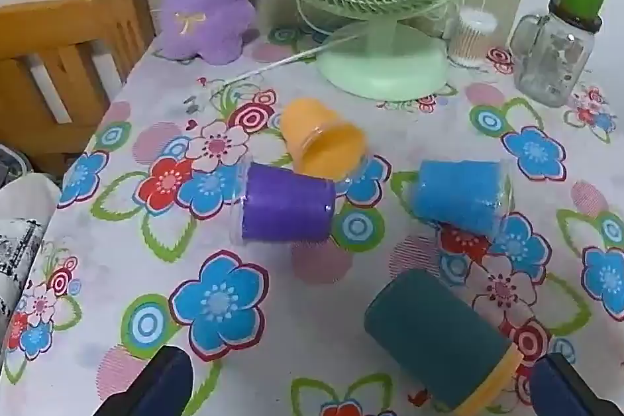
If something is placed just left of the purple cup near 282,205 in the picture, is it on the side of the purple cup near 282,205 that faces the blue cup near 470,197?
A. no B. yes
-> A.
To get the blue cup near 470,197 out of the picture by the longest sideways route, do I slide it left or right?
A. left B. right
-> A.
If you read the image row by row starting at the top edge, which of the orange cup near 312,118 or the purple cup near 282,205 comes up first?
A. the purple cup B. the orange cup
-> B.
